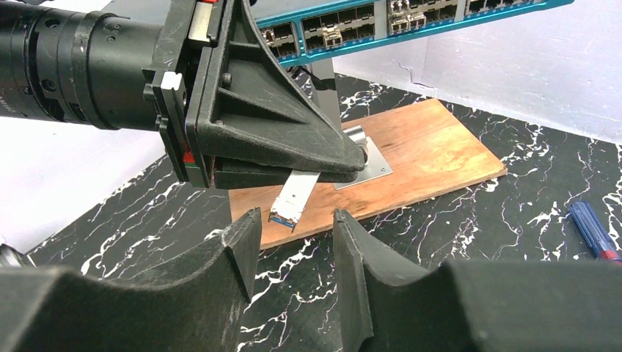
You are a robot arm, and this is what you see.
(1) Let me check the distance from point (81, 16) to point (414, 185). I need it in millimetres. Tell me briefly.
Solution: The vector from point (81, 16) to point (414, 185) has a length of 450 mm.
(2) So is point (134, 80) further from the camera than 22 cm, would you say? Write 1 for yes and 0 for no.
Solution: 0
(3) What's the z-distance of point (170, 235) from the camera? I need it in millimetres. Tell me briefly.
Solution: In this image, the depth of point (170, 235) is roughly 512 mm.
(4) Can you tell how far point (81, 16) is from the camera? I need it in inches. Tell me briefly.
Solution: Point (81, 16) appears at a camera distance of 5.9 in.
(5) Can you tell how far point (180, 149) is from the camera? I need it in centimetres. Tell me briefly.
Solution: Measured from the camera, point (180, 149) is 15.3 cm away.
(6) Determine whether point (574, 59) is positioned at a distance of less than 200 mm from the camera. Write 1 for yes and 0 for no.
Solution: 0
